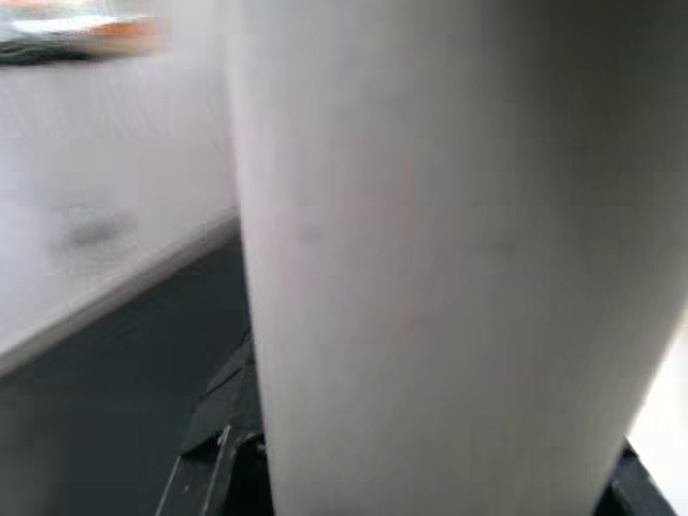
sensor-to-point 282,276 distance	5.7 cm.
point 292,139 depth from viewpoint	4.8 cm.
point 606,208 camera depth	4.6 cm.
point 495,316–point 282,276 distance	2.7 cm.
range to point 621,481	6.4 cm.
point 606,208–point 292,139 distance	3.5 cm.
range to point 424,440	6.0 cm.
